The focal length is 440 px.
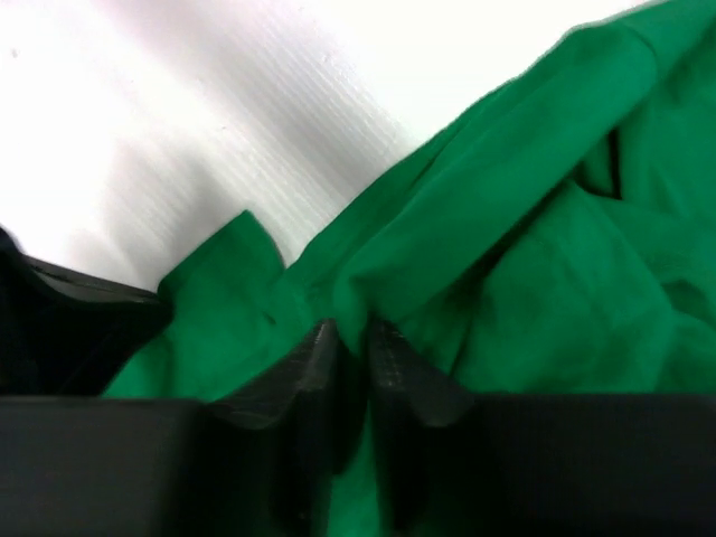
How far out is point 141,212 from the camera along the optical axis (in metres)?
0.232

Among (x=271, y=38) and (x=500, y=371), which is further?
(x=271, y=38)

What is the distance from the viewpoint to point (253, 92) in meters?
0.205

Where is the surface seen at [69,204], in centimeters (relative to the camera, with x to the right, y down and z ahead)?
(-15.7, -3.5, 24.2)

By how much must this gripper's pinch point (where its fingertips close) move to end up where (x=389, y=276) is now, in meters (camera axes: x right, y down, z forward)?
(0.013, -0.017, 0.008)

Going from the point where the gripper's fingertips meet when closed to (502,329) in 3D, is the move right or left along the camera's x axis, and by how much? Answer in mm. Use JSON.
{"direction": "right", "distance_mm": 58}

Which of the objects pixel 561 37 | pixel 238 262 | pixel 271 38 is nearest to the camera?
pixel 561 37

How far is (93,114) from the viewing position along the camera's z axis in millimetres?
227

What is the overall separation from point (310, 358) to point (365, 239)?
0.102 m

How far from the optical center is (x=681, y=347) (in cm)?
16.0

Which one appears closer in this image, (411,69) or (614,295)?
(614,295)

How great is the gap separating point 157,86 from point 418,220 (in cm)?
15.3

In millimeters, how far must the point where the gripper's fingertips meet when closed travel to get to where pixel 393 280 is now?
23

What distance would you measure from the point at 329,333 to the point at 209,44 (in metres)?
0.161

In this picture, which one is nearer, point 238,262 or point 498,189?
point 498,189

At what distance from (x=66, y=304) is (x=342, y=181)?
124mm

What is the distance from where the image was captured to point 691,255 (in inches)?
6.14

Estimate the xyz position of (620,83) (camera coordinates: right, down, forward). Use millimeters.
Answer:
(87, -60, 142)

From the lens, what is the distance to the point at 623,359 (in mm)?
160

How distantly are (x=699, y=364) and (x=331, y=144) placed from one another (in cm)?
16.9

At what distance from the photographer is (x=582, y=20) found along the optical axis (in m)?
0.168

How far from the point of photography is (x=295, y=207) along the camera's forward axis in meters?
0.211

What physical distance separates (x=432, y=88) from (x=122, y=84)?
0.508 feet

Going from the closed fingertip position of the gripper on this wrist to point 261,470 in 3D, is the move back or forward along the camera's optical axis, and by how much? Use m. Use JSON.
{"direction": "back", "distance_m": 0.100}

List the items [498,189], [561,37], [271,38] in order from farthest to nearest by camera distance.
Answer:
[271,38]
[561,37]
[498,189]

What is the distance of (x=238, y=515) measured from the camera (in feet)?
0.135

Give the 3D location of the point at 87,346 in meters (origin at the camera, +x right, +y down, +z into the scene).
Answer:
(-0.116, 0.035, 0.190)
